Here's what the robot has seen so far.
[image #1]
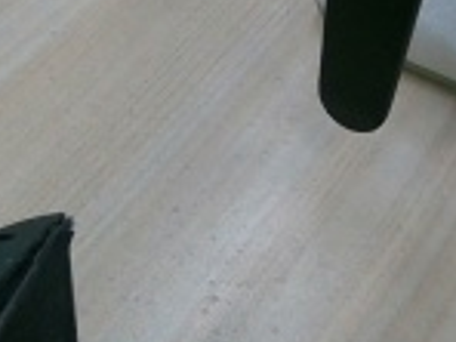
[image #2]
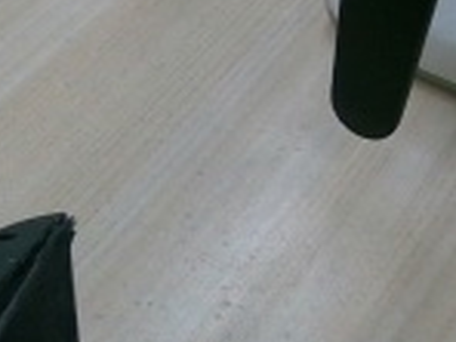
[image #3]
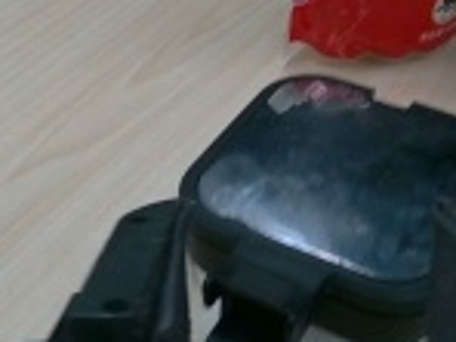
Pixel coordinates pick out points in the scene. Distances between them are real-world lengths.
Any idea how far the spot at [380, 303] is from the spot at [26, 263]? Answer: 16.6 cm
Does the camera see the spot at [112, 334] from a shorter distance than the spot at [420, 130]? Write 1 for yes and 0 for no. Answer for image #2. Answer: 1
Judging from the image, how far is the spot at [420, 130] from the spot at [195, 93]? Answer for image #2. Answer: 5.7 cm
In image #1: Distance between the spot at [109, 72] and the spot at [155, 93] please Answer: 1.5 cm
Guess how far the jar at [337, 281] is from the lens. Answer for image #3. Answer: 15.1 cm
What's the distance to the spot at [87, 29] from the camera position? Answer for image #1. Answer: 18.7 cm
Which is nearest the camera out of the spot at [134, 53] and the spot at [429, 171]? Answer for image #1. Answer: The spot at [429, 171]
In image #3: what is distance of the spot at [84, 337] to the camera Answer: 7.5 cm
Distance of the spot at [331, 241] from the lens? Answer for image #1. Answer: 14.5 cm
